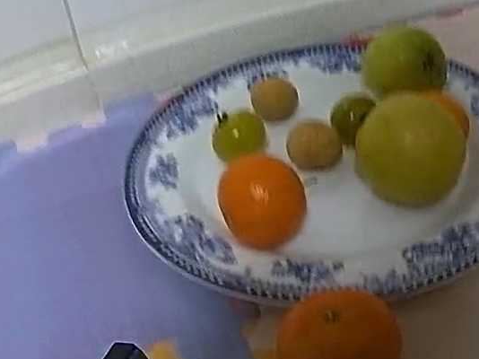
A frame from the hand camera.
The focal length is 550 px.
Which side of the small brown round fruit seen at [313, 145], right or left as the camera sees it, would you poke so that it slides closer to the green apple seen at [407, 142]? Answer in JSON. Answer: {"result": "left"}
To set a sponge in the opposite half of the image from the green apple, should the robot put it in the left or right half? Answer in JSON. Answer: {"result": "left"}
